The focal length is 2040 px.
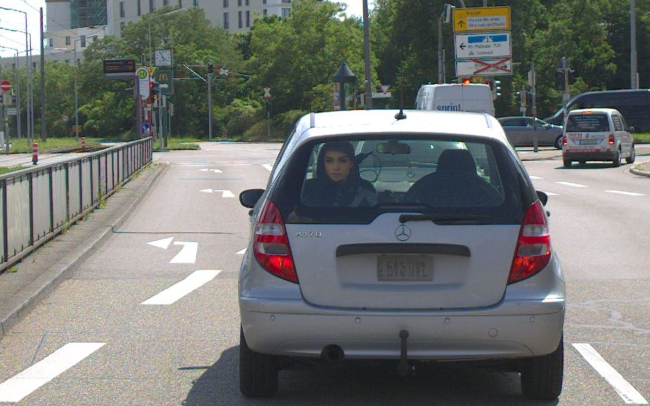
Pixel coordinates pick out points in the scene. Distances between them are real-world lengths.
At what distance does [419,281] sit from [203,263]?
11.4m

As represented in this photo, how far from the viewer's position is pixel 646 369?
41.8 feet

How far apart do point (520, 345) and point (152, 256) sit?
12604 millimetres

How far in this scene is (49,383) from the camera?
1180 centimetres

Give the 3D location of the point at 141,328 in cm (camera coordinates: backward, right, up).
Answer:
(-1497, -135, -92)

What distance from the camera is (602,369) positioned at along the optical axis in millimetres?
12802

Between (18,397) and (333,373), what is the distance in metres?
1.82

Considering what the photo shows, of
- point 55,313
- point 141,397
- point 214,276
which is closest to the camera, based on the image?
point 141,397

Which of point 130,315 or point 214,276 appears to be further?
point 214,276

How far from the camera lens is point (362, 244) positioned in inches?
407

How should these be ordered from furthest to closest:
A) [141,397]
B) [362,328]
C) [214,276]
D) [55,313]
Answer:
[214,276] > [55,313] > [141,397] > [362,328]

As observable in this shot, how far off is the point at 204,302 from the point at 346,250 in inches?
269

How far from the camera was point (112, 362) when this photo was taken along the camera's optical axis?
1298 centimetres

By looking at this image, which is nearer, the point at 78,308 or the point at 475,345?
the point at 475,345

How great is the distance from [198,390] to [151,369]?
1094 mm

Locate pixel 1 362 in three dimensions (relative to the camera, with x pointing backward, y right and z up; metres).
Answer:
(-12.81, -2.03, -1.00)

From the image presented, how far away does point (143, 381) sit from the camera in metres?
11.9

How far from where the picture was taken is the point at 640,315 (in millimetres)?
16160

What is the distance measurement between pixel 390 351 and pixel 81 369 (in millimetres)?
2887

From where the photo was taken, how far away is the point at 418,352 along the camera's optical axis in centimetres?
1029

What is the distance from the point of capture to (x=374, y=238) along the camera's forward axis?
10380 mm

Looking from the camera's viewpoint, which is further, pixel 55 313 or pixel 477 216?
pixel 55 313

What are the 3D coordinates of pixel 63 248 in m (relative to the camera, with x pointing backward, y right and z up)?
(-22.35, -2.87, -0.49)
